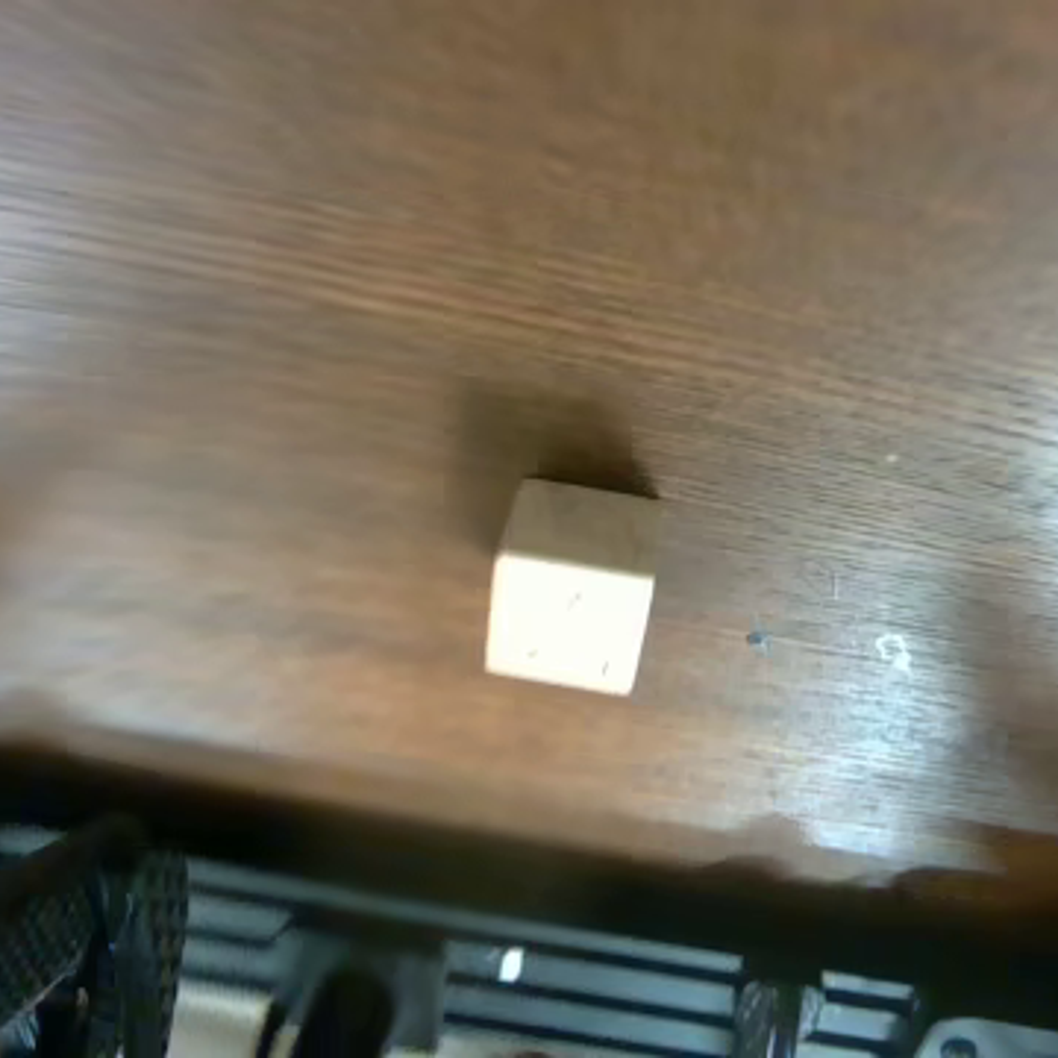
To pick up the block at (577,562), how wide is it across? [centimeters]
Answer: 3.0 cm
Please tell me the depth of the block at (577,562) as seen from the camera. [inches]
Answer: 7.1 in
